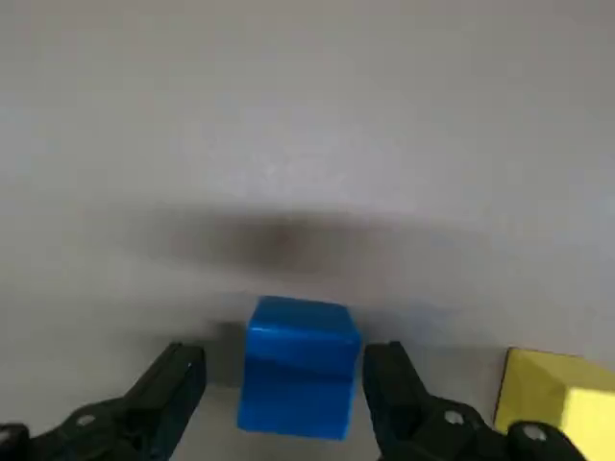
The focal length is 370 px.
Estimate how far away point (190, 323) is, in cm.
20.3
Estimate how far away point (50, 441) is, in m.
0.085
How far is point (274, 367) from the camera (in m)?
0.158
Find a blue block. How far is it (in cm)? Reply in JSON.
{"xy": [299, 367], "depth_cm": 15.8}
